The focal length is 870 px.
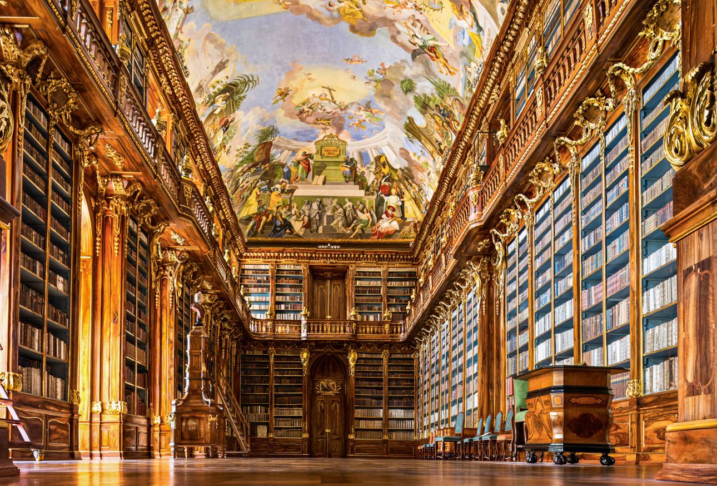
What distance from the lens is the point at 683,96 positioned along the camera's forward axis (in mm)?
4998

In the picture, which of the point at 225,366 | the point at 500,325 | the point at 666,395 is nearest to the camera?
the point at 666,395

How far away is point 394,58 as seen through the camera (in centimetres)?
2212

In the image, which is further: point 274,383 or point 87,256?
point 274,383

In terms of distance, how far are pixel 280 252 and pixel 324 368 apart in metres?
4.35

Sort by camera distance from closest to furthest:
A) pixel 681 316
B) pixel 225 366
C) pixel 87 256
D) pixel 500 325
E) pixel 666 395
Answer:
pixel 681 316 → pixel 666 395 → pixel 87 256 → pixel 500 325 → pixel 225 366

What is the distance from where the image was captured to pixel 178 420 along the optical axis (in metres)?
15.1

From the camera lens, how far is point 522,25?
14.7 metres

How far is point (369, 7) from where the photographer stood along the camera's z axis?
20246 mm

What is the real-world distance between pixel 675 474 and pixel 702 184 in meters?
1.56

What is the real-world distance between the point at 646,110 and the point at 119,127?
21.8ft

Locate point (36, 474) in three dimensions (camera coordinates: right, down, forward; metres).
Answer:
(-1.90, 1.36, 5.11)

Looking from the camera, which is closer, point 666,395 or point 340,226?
point 666,395

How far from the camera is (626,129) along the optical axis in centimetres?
993

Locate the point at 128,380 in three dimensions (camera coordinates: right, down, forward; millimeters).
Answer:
(-3915, 2338, 14746)

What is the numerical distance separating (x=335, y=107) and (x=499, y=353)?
11498 millimetres

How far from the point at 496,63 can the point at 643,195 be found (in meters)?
7.82

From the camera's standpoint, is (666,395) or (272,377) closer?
(666,395)

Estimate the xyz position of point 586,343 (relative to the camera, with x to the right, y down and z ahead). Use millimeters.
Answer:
(2885, 1279, 11063)

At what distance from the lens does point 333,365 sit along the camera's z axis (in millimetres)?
30318

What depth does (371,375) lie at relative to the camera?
2988 centimetres

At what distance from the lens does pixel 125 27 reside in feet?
46.5

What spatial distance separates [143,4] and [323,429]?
1844cm
